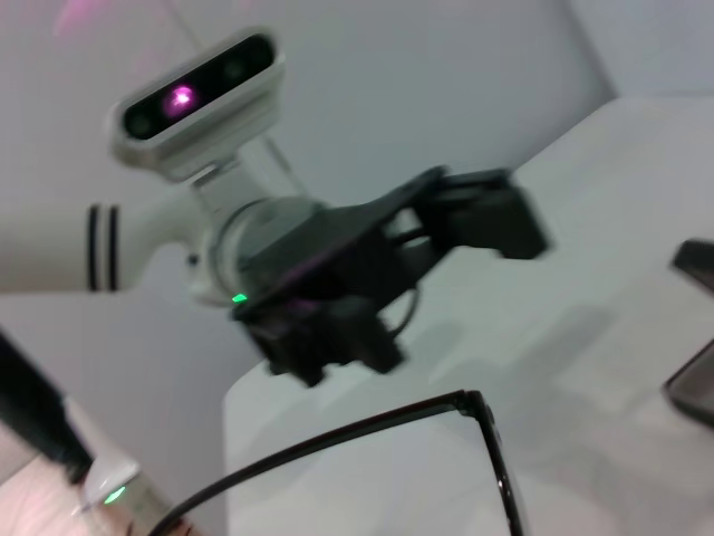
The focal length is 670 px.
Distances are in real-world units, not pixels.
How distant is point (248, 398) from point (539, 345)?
1.146 ft

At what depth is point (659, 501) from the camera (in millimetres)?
333

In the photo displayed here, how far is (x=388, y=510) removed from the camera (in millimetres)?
439

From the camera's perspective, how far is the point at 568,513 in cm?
35.8

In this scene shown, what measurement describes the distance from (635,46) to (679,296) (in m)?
0.377

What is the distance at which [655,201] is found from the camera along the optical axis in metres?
0.533

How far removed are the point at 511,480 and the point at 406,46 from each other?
1.600 ft

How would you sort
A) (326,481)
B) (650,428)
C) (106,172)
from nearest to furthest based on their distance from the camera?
1. (650,428)
2. (326,481)
3. (106,172)

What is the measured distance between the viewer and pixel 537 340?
0.482 meters

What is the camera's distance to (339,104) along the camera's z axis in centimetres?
72.6

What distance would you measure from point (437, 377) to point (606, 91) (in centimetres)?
44.0

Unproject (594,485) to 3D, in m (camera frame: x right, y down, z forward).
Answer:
(0.122, 0.115, 0.363)

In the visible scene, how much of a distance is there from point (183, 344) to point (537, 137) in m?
0.466

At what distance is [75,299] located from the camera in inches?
28.49

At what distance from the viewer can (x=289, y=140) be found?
28.64 inches

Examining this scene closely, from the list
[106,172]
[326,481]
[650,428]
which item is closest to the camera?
[650,428]

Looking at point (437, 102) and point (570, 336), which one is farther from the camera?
point (437, 102)

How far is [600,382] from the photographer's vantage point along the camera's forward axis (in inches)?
16.33

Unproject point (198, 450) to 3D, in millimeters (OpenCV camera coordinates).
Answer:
(-198, 215, 807)

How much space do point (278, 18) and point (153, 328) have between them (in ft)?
1.174

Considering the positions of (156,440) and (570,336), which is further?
(156,440)

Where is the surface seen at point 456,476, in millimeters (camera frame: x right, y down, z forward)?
(58, 129, 425)

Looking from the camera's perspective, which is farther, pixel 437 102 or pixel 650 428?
pixel 437 102
